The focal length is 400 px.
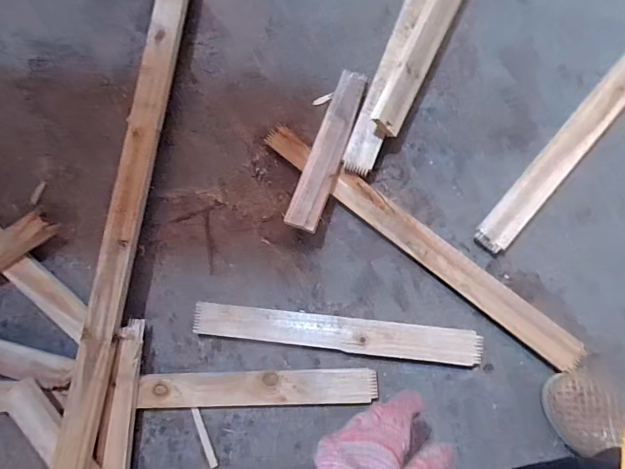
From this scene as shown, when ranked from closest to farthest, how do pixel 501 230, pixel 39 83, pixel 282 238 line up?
pixel 501 230 → pixel 282 238 → pixel 39 83

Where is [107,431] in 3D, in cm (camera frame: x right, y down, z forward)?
(-25.3, 24.3, 49.5)

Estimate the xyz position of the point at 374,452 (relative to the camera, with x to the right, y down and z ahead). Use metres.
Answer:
(0.048, 0.167, 0.307)

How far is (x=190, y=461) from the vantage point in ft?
1.689

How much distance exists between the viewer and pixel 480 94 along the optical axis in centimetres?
53.1

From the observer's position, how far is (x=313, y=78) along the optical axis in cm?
56.9

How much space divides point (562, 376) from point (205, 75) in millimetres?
599

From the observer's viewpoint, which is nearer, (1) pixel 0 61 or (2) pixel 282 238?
(2) pixel 282 238

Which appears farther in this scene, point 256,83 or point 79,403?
point 256,83

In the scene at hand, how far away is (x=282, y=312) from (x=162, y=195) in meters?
0.230

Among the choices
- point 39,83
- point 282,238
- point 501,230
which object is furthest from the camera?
point 39,83

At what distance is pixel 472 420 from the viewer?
0.482m

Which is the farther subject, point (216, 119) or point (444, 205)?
point (216, 119)

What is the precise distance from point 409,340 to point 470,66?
0.369m

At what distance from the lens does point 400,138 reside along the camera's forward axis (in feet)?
1.748

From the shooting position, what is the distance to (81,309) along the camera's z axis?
1.777 feet

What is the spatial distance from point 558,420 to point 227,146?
0.530m

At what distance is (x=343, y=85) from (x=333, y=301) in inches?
11.32

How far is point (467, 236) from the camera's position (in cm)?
50.6

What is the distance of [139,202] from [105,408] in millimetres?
262

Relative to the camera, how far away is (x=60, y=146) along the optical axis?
24.17 inches

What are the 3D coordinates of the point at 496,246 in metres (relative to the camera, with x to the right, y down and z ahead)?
(0.223, 0.014, 0.486)

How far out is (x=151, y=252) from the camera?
0.551 metres
